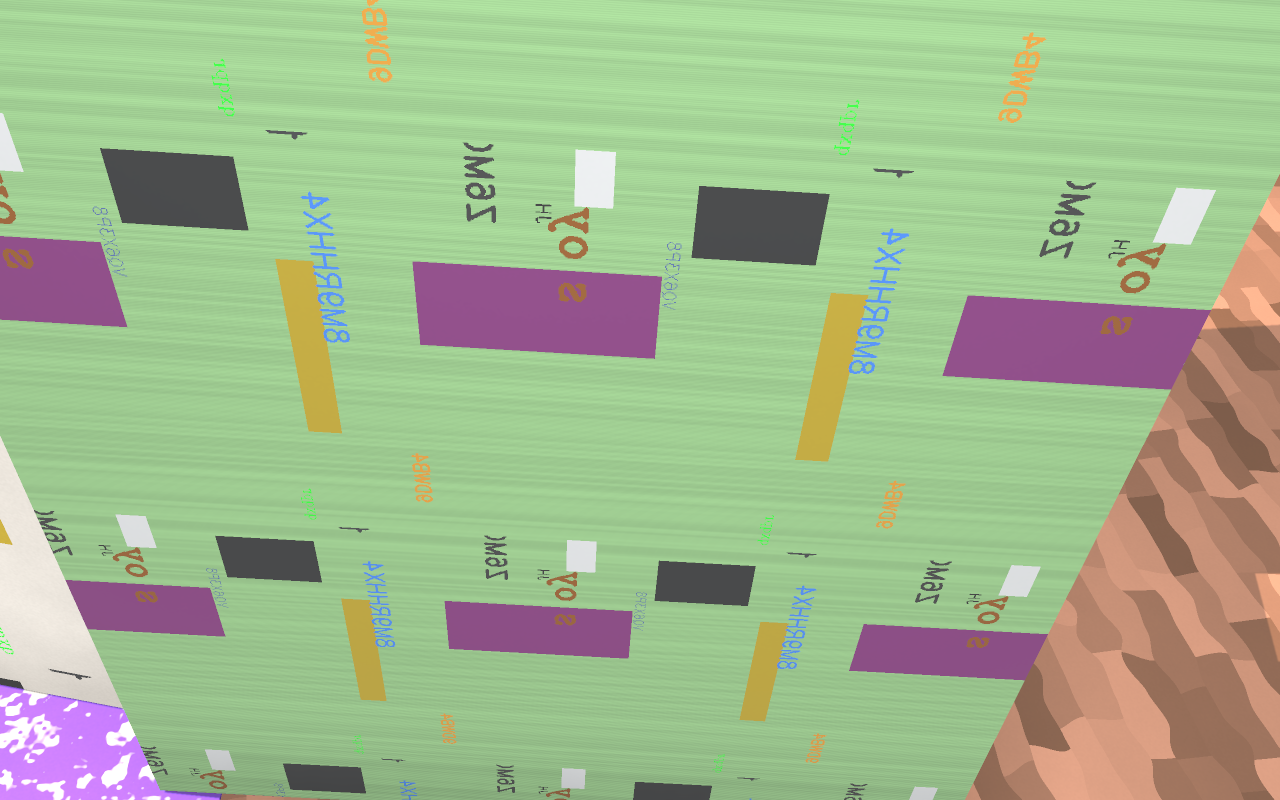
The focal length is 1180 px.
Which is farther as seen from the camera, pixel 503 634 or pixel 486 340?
pixel 503 634

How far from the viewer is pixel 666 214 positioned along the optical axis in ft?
0.568

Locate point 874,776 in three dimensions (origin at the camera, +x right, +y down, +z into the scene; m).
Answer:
(0.056, 0.091, 0.283)

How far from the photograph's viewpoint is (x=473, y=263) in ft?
0.591

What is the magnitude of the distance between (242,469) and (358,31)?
0.092m

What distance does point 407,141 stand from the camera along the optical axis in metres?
0.166

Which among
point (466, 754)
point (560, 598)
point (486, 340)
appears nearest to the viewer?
point (486, 340)

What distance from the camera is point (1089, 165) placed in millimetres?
166

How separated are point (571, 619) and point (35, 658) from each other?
15.5 cm

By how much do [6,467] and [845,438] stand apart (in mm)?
176

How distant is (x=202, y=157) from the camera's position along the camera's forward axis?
0.168 meters

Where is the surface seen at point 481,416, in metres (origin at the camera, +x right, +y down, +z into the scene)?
(-0.027, 0.003, 0.203)

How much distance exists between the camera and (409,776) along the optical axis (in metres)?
0.289

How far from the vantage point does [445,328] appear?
0.189 metres

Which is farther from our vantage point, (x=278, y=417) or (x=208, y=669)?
(x=208, y=669)

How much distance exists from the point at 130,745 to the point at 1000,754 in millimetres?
231

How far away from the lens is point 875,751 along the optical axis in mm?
275

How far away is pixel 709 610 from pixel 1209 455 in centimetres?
25.2

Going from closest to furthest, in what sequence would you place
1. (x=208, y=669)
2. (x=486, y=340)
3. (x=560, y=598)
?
(x=486, y=340) < (x=560, y=598) < (x=208, y=669)

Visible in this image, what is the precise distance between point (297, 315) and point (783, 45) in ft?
0.287

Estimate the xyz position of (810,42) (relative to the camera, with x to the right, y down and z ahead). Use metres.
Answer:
(0.022, -0.047, 0.154)

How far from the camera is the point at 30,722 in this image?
1.014ft
